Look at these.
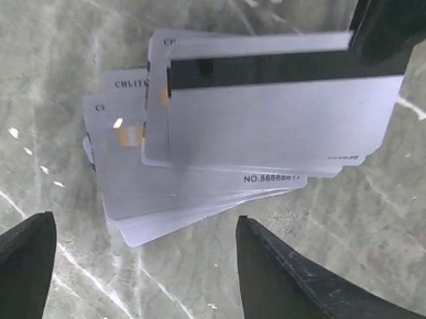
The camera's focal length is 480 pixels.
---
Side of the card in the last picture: right.
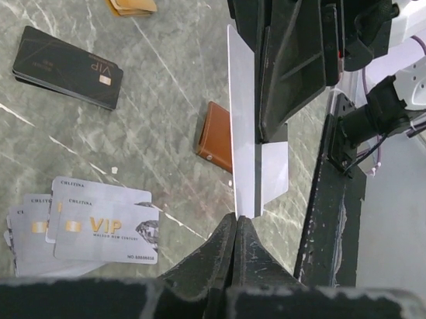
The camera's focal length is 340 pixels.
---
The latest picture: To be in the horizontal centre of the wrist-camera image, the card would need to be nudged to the right.
